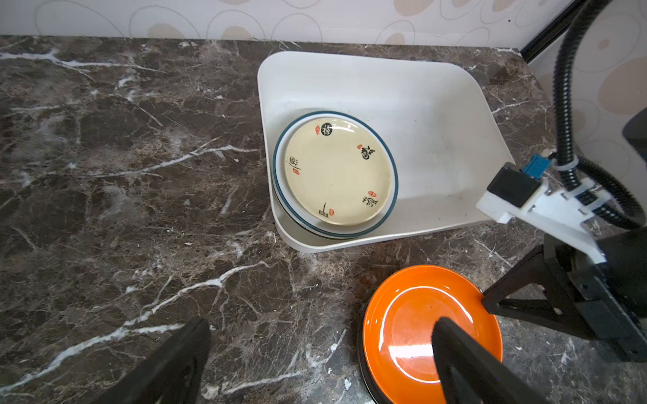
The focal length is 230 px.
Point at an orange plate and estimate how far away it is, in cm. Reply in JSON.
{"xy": [423, 293], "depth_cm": 29.4}
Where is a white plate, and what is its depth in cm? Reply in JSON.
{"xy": [329, 230], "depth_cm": 27.8}
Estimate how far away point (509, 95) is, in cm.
52.4
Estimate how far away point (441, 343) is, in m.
0.087
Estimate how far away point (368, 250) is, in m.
0.324
